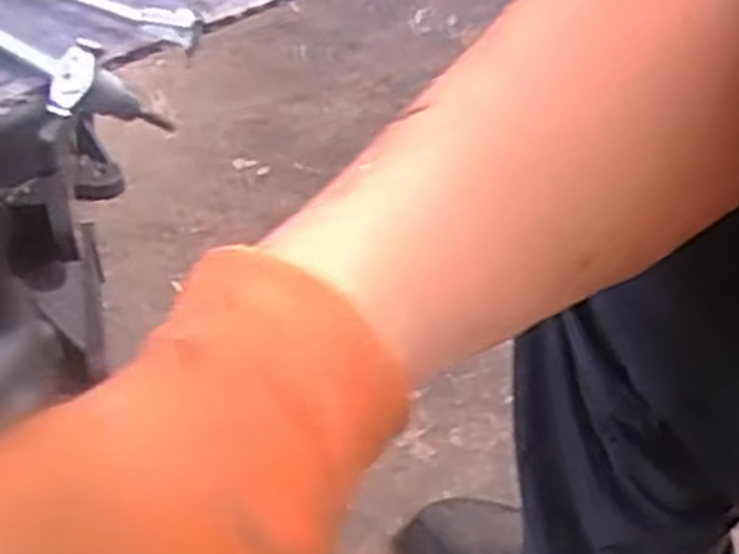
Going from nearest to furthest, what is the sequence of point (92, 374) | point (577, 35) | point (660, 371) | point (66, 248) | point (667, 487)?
point (577, 35) → point (660, 371) → point (667, 487) → point (66, 248) → point (92, 374)

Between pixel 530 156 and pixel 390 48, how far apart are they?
52.04 inches

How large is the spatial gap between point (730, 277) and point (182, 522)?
12.56 inches

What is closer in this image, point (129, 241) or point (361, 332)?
point (361, 332)

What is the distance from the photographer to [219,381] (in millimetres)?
208

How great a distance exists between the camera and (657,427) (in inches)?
18.94

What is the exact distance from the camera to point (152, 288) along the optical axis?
3.598ft

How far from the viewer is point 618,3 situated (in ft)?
0.95

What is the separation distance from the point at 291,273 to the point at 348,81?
1268 millimetres

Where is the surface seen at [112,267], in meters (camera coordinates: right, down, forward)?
(-0.287, -0.010, 1.099)

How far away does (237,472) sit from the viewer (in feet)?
0.64

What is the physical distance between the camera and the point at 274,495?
0.20 meters

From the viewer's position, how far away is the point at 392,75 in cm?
148.9

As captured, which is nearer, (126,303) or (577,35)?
(577,35)

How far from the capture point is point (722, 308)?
445 mm

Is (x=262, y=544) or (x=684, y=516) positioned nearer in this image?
(x=262, y=544)

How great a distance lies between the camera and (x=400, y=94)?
1.45 meters

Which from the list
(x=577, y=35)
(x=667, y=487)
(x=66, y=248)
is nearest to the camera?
(x=577, y=35)

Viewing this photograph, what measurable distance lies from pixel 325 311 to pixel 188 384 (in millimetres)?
35

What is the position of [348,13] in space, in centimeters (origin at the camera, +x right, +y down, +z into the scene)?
(-3.5, -40.1, 157.4)

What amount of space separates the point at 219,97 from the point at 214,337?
3.851 feet

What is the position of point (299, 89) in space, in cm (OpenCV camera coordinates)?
(-10.0, -25.8, 141.1)
